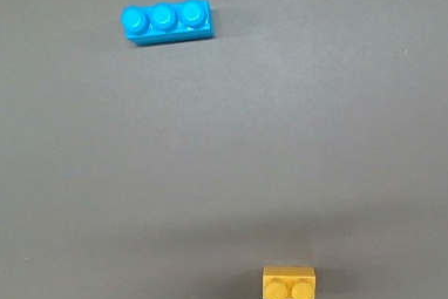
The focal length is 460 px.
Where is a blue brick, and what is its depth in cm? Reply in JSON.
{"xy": [163, 22], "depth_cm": 49.3}
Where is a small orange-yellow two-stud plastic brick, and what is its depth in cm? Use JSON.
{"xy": [284, 283], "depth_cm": 54.1}
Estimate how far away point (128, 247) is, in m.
0.57
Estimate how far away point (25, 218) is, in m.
0.57
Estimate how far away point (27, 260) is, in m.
0.58
